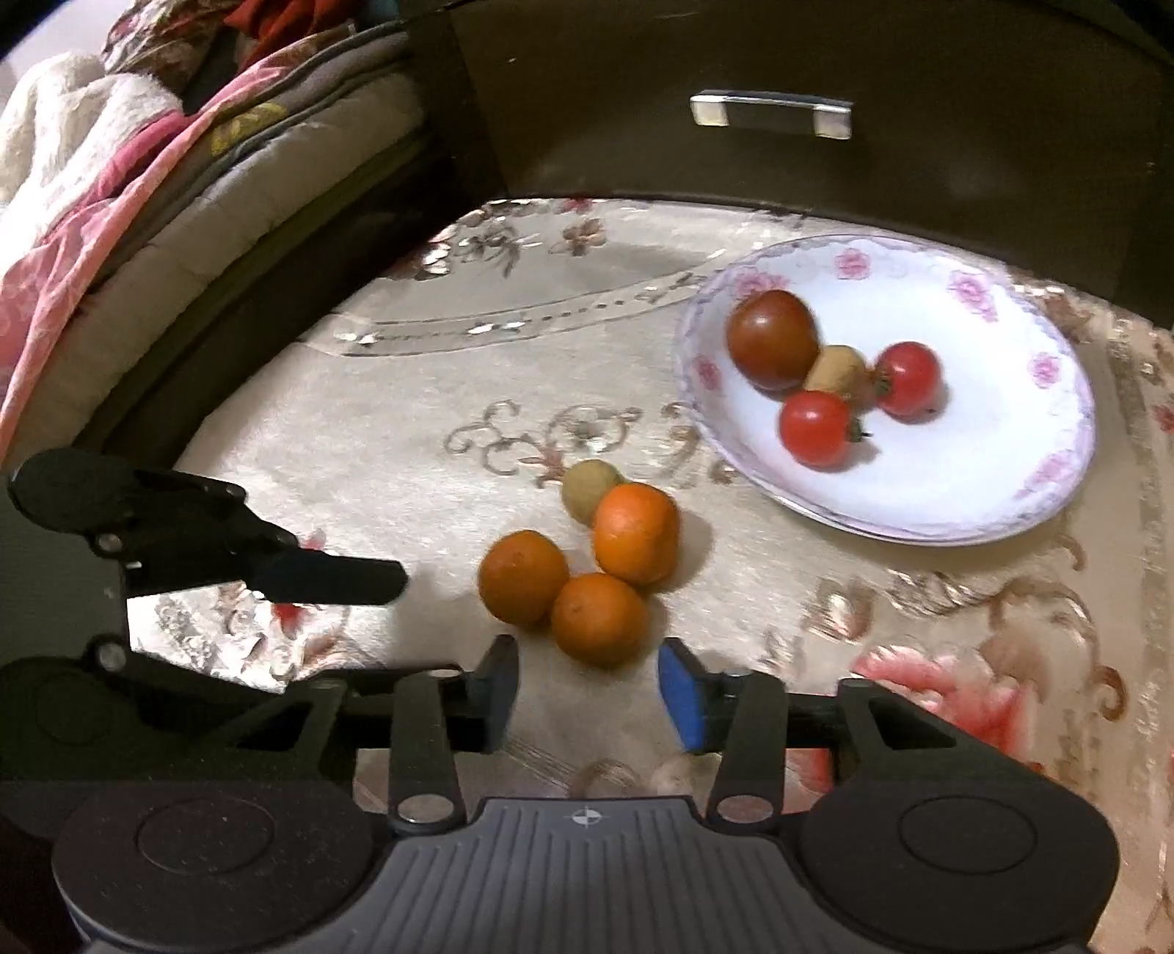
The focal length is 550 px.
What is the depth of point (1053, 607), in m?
0.141
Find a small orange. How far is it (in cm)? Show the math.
Location: (523, 571)
Edges: (497, 618), (544, 536)
Span in the image = √((544 − 497)² + (618 − 536)²) = 95 px
Real span ≈ 3.3 cm
Depth = focal length × real span ÷ span in the image = 550 × 3.3 ÷ 95 = 19.1 cm
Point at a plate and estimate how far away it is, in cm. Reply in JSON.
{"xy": [1000, 459], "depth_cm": 16.8}
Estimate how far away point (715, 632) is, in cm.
17.7
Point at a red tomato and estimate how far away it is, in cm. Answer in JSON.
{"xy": [907, 372], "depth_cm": 17.8}
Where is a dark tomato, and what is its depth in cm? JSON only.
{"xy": [772, 339], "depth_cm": 19.2}
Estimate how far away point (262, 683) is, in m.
0.204
